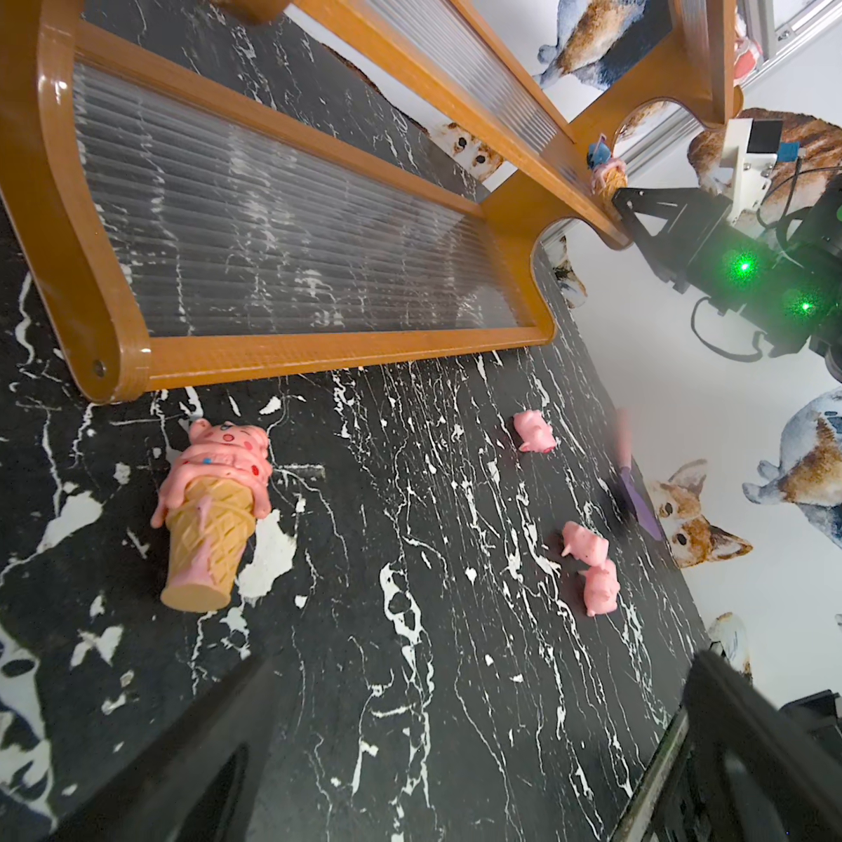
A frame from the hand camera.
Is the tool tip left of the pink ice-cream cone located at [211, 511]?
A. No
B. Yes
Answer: A. No
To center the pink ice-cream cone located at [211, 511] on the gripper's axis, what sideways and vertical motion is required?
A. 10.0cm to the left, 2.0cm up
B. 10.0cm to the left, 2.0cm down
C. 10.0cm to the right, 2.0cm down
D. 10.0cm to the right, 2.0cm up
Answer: B. 10.0cm to the left, 2.0cm down
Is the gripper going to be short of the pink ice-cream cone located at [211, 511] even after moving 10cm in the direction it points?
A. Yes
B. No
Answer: B. No
